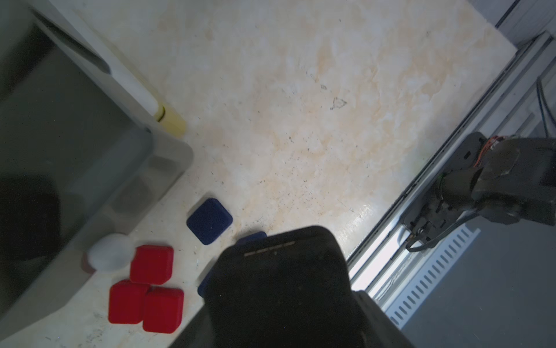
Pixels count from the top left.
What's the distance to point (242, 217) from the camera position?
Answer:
It's roughly 33.2 cm from the lens.
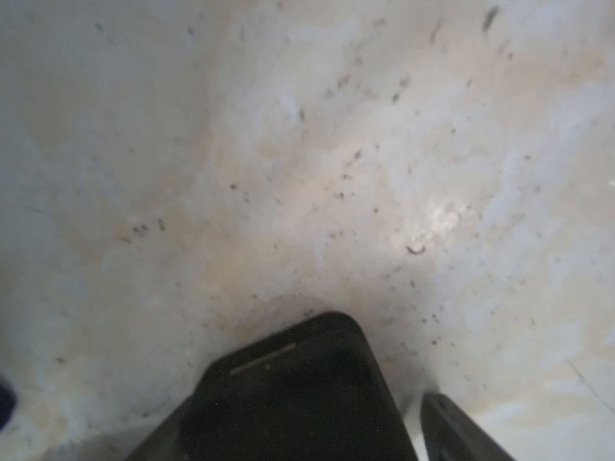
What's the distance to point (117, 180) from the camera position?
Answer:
It's roughly 7.0 cm from the lens.
